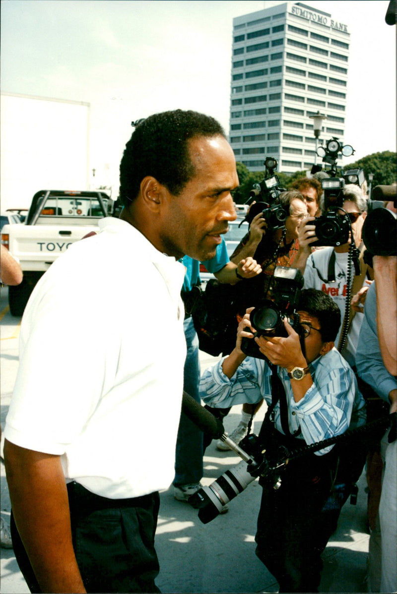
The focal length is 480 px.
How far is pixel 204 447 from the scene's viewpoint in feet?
8.54

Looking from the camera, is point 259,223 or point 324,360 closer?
point 324,360

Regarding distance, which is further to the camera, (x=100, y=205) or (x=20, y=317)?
(x=100, y=205)

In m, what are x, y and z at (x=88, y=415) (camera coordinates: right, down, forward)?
(-0.22, 0.24, 0.96)

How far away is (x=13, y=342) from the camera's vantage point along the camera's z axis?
6.33 metres

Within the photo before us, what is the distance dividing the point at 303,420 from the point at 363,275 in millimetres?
1192

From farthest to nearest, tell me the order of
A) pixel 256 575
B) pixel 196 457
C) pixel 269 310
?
pixel 196 457, pixel 256 575, pixel 269 310

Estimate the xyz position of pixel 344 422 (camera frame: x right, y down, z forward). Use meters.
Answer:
(0.58, 0.50, 1.90)

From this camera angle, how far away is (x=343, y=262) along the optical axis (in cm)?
279

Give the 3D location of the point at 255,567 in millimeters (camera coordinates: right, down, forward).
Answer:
(270, 1287, 2275)

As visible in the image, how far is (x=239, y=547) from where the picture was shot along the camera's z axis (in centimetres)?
243

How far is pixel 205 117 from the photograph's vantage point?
1.20m

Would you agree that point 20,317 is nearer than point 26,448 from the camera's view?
No

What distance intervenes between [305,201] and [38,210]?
6224mm

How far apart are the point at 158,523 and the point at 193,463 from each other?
1.26ft

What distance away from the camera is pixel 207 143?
1.15m

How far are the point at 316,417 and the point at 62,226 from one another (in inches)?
259

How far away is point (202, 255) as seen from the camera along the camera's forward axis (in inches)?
49.1

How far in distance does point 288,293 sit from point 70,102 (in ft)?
43.0

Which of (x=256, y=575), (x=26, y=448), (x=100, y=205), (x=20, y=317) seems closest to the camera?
(x=26, y=448)

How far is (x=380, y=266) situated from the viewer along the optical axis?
161 cm

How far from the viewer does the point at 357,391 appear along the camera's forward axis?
2.10 m

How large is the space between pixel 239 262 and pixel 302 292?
2.20 ft
